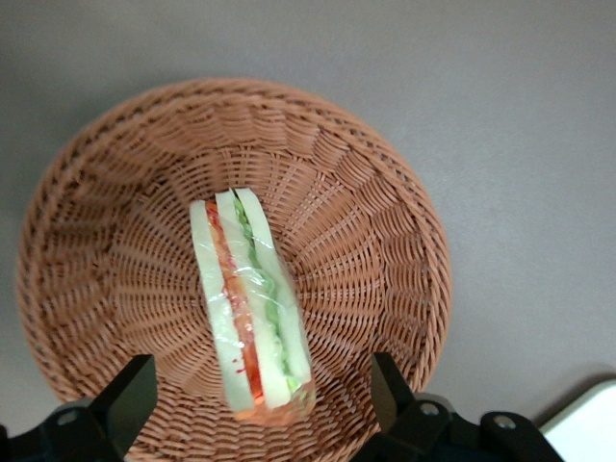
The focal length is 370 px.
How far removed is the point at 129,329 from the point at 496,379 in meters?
0.316

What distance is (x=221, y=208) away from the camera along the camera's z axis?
0.253 m

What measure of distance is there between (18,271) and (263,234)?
0.163m

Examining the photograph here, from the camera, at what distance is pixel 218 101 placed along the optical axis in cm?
22.1

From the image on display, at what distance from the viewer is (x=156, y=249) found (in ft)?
0.930

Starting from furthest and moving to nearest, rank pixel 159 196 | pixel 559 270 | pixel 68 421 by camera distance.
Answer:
pixel 559 270 > pixel 159 196 > pixel 68 421

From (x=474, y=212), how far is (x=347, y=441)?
0.201 metres

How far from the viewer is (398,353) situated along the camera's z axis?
0.921ft

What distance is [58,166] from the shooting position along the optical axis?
22.8 cm

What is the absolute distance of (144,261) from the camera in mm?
285

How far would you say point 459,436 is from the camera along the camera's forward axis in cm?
10.0

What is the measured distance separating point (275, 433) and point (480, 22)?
0.347 metres

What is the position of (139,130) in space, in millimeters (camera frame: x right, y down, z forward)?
(-106, -65, 231)

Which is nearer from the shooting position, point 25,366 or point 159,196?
point 159,196

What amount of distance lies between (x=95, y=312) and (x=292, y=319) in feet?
0.576

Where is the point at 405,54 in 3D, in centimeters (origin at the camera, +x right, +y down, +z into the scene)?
(6.8, -12.9, 26.5)

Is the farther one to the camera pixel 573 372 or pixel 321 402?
pixel 573 372

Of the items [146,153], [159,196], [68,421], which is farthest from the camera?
[159,196]

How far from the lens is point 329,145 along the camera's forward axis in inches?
9.53

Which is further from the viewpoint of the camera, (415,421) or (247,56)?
(247,56)

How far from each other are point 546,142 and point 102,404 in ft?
1.042

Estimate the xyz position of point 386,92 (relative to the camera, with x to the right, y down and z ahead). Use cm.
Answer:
(5.5, -10.4, 27.0)

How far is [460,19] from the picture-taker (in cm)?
26.0
